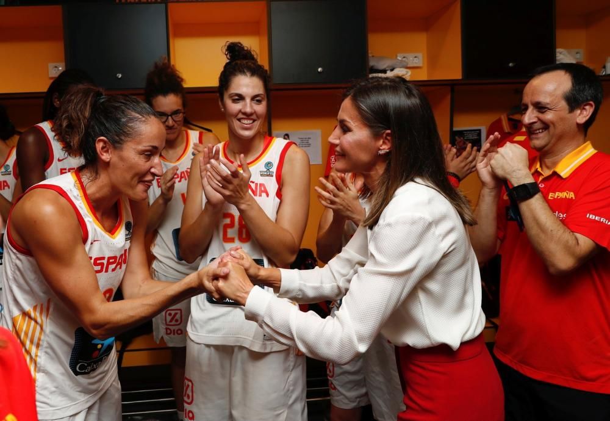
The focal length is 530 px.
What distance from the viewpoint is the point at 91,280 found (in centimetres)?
148

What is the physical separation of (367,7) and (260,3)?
27.8 inches

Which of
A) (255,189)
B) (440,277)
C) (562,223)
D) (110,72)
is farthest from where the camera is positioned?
(110,72)

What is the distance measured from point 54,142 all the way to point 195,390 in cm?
141

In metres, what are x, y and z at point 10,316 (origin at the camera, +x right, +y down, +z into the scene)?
(-0.86, 0.31, 1.54)

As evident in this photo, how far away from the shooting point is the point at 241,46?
7.68 feet

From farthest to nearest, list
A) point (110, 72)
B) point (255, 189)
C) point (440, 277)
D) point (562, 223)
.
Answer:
point (110, 72) → point (255, 189) → point (562, 223) → point (440, 277)

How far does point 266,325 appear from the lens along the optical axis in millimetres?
1380

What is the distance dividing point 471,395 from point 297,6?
8.49 feet

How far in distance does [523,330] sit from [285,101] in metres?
2.42

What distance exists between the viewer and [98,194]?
1600 millimetres

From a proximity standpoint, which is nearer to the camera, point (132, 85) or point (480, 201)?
point (480, 201)

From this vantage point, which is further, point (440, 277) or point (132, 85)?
point (132, 85)

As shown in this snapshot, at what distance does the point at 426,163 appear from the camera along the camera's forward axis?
4.78 ft

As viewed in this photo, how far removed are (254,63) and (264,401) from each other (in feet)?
4.32

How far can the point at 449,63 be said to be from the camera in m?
3.57

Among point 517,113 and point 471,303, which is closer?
point 471,303

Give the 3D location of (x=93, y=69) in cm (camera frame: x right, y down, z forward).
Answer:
(-127, -85, 319)

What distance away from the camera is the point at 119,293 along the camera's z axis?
3105 millimetres

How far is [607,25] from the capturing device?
3.73 metres

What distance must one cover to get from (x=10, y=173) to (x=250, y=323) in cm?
200

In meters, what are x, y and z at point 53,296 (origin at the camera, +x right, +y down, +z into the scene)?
(-0.73, 0.25, 1.55)

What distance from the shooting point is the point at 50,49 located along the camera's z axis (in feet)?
11.9
